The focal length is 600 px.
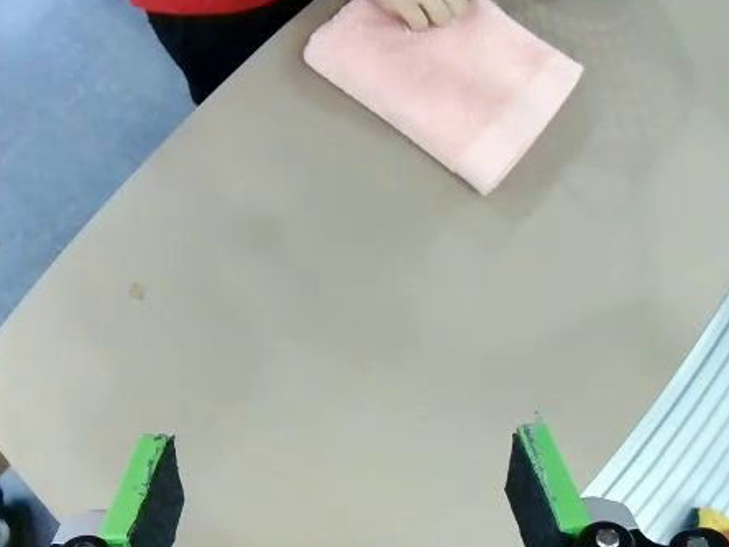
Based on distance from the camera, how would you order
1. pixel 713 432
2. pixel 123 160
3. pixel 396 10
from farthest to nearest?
1. pixel 123 160
2. pixel 713 432
3. pixel 396 10

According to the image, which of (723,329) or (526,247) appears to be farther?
(723,329)

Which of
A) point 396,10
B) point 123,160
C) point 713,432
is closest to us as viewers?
point 396,10

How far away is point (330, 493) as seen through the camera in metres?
0.582

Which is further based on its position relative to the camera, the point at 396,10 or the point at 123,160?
the point at 123,160

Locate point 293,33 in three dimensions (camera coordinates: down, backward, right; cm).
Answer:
(-28.5, -66.6, -8.3)

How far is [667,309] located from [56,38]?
1.891 metres

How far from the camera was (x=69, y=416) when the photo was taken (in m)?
0.592

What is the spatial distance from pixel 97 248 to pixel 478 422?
455 millimetres

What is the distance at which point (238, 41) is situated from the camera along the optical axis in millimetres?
745

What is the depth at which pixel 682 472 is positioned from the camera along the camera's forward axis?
2.360ft

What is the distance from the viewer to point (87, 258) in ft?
2.038

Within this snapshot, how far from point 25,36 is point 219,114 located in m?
1.545

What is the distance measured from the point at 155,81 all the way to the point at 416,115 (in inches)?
51.14

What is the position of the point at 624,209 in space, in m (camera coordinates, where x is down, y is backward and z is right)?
(-0.073, -0.632, 0.296)

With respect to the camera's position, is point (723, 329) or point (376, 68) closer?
point (376, 68)

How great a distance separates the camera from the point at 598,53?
2.179ft

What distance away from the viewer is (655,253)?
0.624 meters

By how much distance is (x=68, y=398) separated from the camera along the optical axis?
59.6 centimetres

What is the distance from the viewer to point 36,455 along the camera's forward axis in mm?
584

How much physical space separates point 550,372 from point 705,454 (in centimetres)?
34.5

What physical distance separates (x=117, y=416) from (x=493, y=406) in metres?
0.400

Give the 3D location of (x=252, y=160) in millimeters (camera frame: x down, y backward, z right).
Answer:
(-125, -639, -123)
